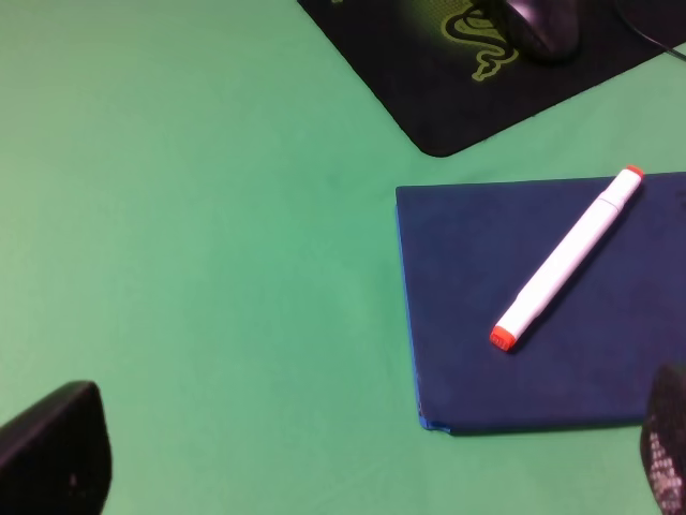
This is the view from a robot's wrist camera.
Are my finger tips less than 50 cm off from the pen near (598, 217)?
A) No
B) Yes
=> B) Yes
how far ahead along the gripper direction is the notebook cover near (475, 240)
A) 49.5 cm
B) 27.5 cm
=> B) 27.5 cm
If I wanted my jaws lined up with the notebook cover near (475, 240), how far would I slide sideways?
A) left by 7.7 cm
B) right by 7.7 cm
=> B) right by 7.7 cm
